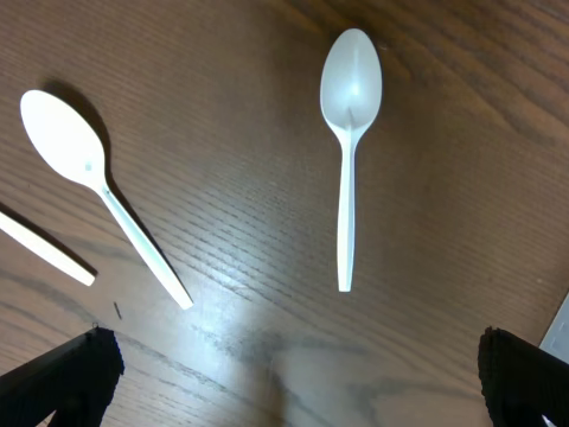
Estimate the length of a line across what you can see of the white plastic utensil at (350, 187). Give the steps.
Physical size ≈ 16.1 cm
Edges: (350, 29), (350, 279)
Apparent size = 279 − 29 = 250 px
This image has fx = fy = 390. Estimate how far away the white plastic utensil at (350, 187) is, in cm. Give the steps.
Depth = focal length × physical size / apparent size = 390 × 16.1 / 250 = 25.1 cm
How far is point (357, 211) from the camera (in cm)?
26.2
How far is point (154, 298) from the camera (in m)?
0.27
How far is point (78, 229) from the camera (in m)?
0.26
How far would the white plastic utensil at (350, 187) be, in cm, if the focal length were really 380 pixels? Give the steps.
Depth = focal length × physical size / apparent size = 380 × 16.1 / 250 = 24.5 cm
